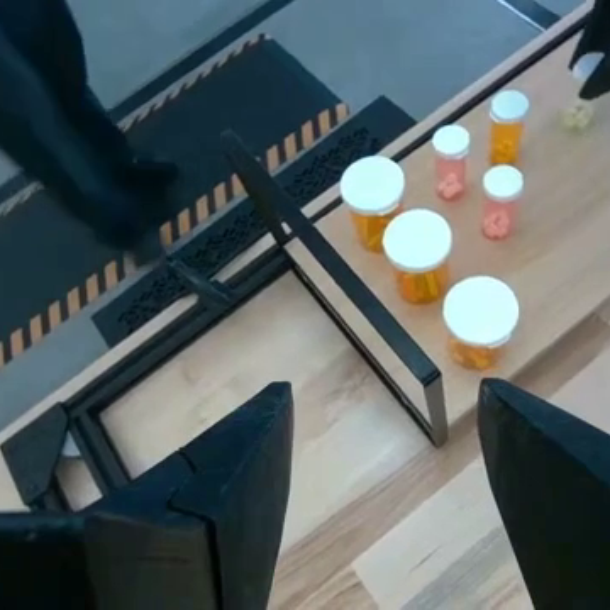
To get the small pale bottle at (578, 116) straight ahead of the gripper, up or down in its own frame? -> Up.
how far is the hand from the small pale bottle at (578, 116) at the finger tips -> Approximately 426 mm.
